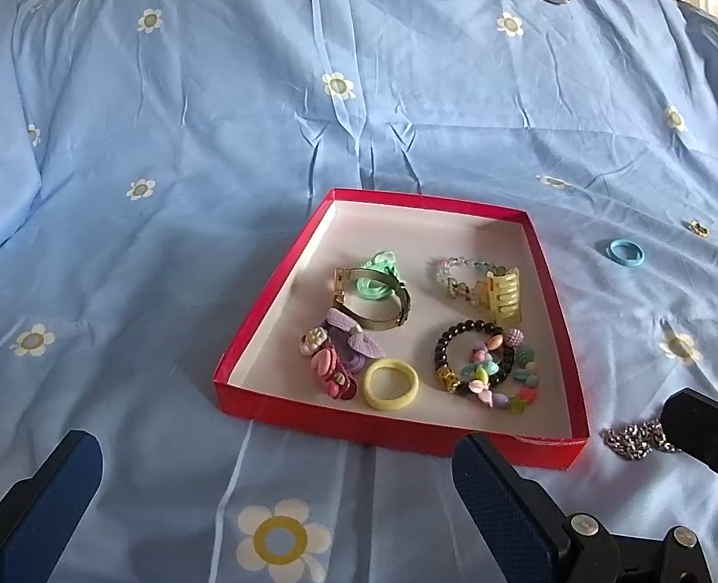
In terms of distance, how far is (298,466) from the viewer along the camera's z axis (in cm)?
20.8

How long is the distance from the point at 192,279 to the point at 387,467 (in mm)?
255

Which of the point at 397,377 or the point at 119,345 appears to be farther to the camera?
the point at 119,345

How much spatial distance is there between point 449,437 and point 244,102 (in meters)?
0.536

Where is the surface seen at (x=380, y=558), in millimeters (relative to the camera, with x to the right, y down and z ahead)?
(15, 120, 165)

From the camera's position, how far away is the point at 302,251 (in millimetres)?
355

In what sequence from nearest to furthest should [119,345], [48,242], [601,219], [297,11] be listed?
[119,345] < [601,219] < [48,242] < [297,11]

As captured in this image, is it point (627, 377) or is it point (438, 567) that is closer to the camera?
point (438, 567)

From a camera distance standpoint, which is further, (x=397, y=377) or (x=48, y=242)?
(x=48, y=242)

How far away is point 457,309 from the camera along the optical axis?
31.7 centimetres

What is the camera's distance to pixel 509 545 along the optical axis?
0.249 feet

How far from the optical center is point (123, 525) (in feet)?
0.591

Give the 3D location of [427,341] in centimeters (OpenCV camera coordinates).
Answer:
(4.8, 3.4, 28.7)

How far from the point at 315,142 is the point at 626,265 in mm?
422

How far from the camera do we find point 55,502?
6.3cm

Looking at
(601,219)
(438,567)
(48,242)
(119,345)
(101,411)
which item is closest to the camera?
(438,567)

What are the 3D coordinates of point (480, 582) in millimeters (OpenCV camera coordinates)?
(61, 126, 150)

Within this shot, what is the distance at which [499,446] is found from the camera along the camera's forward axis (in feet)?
0.639

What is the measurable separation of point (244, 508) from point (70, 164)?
663 mm

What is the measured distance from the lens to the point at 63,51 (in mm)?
517

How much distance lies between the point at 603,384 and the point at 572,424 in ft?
0.175

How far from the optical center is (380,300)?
0.325m

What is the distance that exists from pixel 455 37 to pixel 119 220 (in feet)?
1.861
